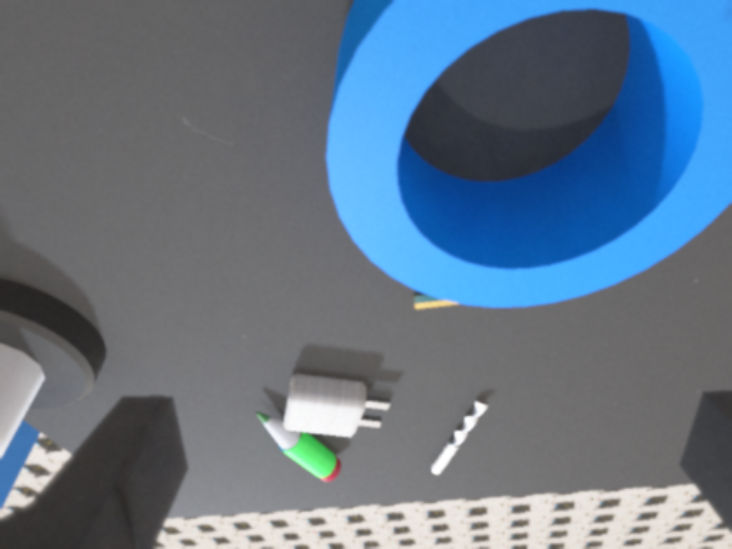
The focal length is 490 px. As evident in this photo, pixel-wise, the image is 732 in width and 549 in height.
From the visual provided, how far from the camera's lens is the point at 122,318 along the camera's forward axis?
25.1 cm

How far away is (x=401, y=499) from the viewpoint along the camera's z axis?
1.370 ft

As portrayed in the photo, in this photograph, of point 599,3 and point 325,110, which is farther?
point 325,110

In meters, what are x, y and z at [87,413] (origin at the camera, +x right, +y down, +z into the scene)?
(-0.180, 0.090, 0.320)

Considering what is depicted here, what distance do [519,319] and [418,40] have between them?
6.77 inches

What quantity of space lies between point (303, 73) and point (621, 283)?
0.170 meters

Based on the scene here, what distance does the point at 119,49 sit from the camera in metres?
0.156

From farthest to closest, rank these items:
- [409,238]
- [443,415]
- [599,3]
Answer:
1. [443,415]
2. [409,238]
3. [599,3]

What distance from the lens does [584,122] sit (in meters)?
0.172

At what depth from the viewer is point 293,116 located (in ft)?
0.564

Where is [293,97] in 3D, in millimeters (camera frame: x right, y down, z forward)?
(-24, -60, 167)

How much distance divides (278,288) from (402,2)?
0.154 m

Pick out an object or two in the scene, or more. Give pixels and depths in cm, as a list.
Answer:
- charger (329,405): 27.5 cm
- marker (303,449): 31.9 cm

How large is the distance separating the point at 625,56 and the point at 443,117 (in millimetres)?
59

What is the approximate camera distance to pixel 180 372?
28.5 cm

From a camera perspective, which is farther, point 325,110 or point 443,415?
point 443,415

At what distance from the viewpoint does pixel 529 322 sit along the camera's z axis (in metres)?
0.250

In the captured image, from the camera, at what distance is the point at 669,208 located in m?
0.138
